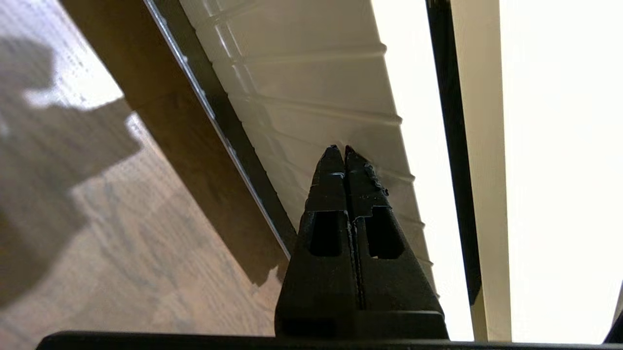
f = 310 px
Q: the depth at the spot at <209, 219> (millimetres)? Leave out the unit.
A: 513
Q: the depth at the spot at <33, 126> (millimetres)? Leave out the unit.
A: 365
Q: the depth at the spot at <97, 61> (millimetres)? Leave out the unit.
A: 388
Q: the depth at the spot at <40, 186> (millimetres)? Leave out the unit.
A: 378
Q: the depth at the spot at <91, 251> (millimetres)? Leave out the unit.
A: 424
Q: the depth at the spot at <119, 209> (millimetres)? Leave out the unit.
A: 435
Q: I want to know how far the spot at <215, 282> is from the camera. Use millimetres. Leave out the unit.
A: 545
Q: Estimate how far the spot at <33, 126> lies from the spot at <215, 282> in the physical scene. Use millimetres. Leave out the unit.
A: 341
